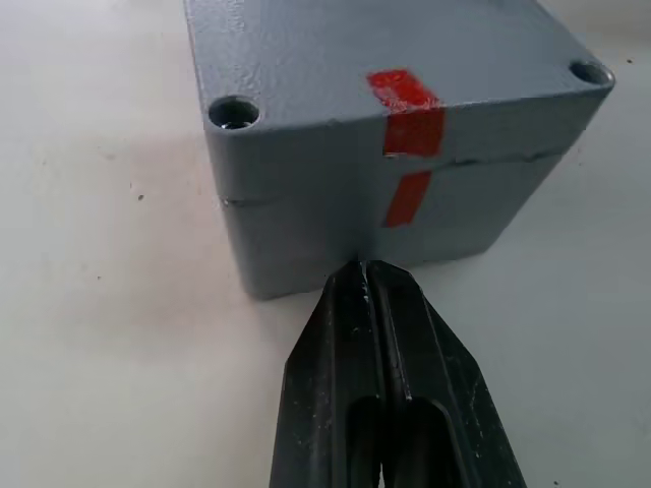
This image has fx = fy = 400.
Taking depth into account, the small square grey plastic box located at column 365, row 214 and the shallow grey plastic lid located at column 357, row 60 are 2.8 cm apart.
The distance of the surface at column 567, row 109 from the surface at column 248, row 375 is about 8.6 cm.
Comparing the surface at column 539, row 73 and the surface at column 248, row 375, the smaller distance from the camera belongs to the surface at column 539, row 73.
